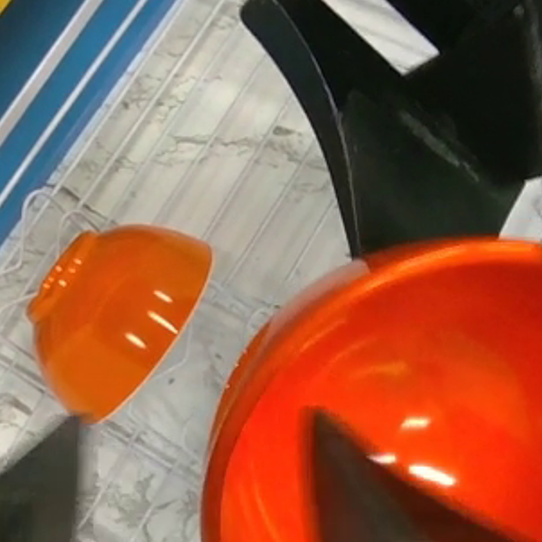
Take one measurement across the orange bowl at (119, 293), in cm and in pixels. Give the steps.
Actual span ≈ 9.8 cm
Opposite edges: (52, 388), (168, 230)
Span in pixels = √((168 - 52)² + (388 - 230)²) = 196 px
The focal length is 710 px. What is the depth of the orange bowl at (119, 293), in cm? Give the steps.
Depth = focal length × actual span / span in pixels = 710 × 9.8 / 196 = 35.5 cm
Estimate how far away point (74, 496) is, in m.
0.138
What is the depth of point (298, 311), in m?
0.151
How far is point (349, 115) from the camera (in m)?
0.196
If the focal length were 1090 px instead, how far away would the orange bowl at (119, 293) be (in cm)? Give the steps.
Depth = focal length × actual span / span in pixels = 1090 × 9.8 / 196 = 54.5 cm
